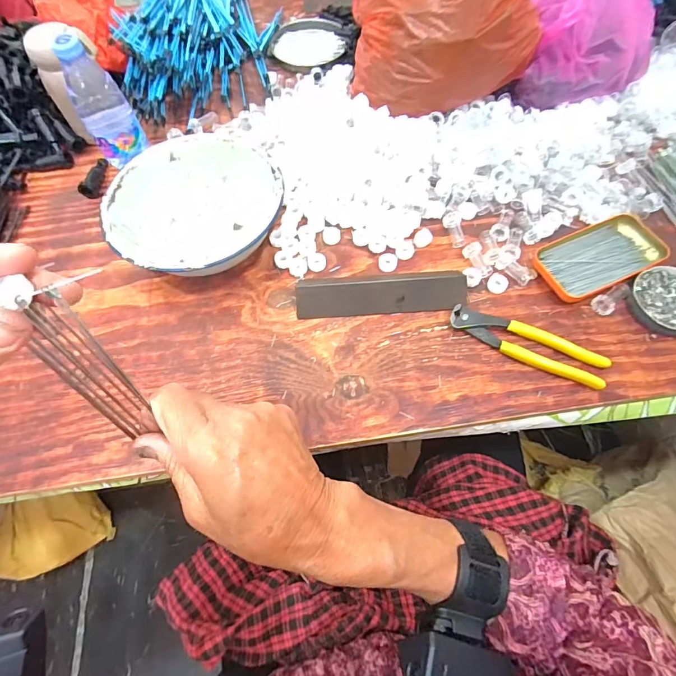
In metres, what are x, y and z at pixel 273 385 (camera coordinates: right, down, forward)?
(-0.070, 0.052, 0.448)

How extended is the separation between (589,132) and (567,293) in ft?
0.855

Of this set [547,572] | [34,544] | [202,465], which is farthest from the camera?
[34,544]

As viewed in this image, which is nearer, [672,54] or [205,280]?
[205,280]

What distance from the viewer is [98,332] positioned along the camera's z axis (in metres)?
0.480

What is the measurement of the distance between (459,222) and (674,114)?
370mm

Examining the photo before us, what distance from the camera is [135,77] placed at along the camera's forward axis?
0.642 m

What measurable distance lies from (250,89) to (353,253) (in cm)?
36.9

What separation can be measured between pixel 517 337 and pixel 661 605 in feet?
1.881

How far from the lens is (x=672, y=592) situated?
66.1cm

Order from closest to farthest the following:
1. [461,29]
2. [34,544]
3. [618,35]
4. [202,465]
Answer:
[202,465]
[461,29]
[618,35]
[34,544]

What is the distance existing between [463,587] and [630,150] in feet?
1.982

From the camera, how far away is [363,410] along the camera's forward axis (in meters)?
0.433

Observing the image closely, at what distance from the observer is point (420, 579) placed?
0.816 feet

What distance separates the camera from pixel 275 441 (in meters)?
0.245

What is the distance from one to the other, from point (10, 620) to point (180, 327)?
0.310 m

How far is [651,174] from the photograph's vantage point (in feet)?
1.835

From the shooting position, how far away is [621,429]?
45.00 inches

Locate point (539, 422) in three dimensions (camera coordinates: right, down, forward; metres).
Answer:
(0.217, 0.091, 0.447)

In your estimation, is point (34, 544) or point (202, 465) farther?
point (34, 544)

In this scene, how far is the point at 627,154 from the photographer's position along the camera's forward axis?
562mm

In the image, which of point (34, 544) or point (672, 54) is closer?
point (672, 54)

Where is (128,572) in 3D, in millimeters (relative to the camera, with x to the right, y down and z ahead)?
(-512, 574, 1016)
